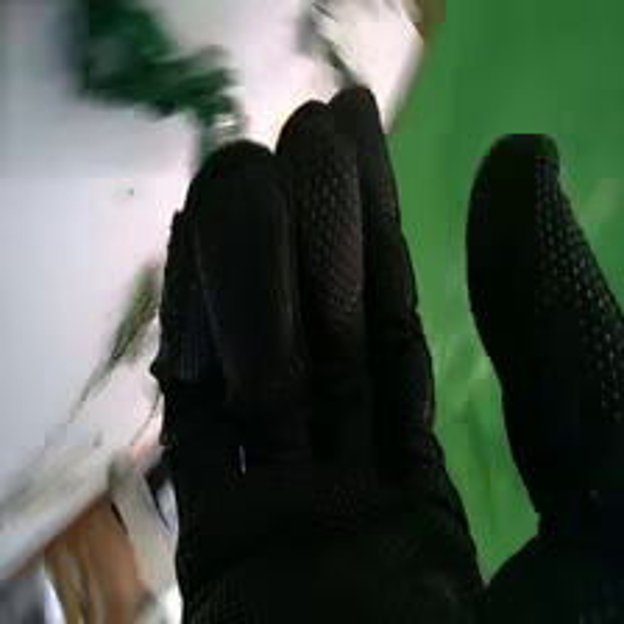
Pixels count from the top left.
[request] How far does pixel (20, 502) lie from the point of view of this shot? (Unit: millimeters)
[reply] 202 mm.
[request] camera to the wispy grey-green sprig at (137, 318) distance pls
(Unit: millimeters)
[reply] 206 mm.
